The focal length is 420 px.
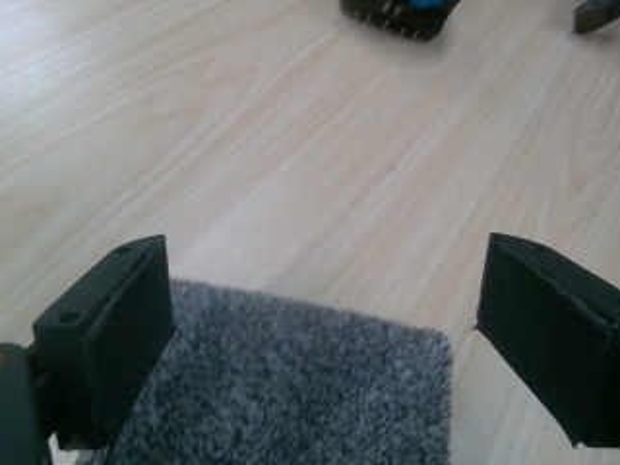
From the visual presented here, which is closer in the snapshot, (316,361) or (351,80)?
(316,361)

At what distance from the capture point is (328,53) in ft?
0.79

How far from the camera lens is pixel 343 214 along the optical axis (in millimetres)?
186

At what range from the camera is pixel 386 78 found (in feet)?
0.79

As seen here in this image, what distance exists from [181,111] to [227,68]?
0.131 ft

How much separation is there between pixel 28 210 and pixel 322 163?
0.12 m

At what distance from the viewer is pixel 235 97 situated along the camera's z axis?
208mm

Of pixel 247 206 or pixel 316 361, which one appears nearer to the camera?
pixel 316 361

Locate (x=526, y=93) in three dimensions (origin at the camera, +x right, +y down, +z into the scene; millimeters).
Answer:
(129, -83, 259)

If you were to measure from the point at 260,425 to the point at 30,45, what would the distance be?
0.21 m

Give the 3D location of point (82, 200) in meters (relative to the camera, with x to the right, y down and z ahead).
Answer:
(-0.091, -0.013, 0.162)

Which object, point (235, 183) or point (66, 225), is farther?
point (235, 183)

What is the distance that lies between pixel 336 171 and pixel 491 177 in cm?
8.1

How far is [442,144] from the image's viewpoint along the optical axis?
0.728ft

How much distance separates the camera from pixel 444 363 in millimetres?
153

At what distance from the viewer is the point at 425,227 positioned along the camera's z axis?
0.19m

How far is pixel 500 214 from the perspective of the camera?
20.5cm

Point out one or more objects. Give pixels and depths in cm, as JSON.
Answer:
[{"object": "cloth", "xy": [291, 386], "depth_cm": 13.1}]
